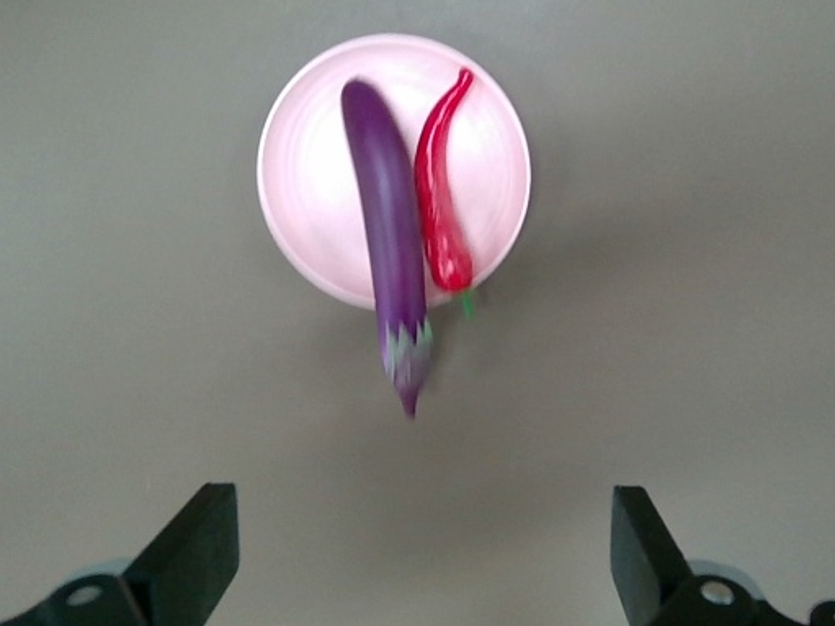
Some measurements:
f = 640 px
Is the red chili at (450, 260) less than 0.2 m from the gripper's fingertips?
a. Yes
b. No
b

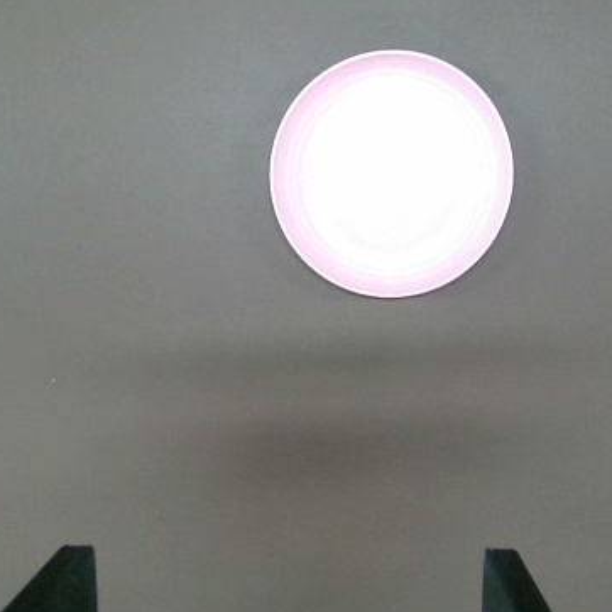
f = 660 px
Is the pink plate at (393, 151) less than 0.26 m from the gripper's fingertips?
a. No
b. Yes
a

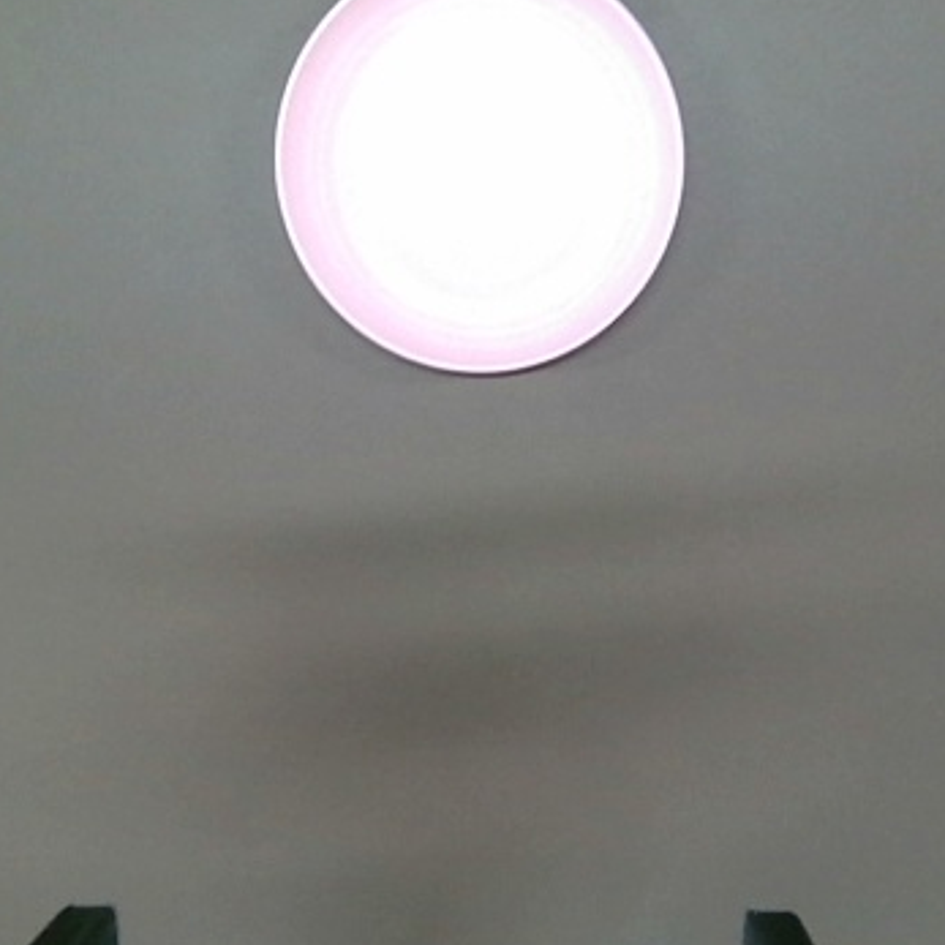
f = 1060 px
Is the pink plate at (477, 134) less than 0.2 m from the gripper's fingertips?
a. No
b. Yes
a

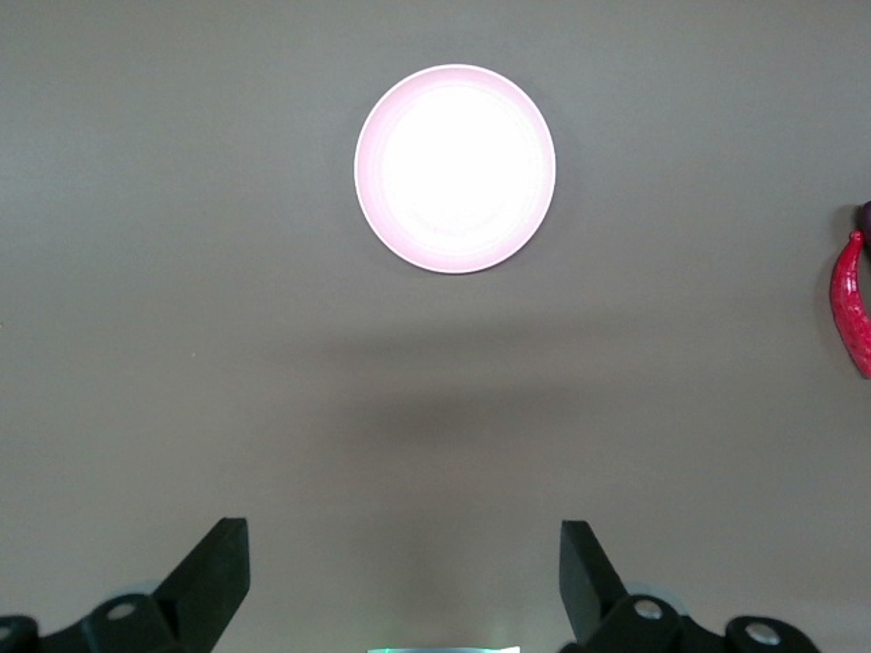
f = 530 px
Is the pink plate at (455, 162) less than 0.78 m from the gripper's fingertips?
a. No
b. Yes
b

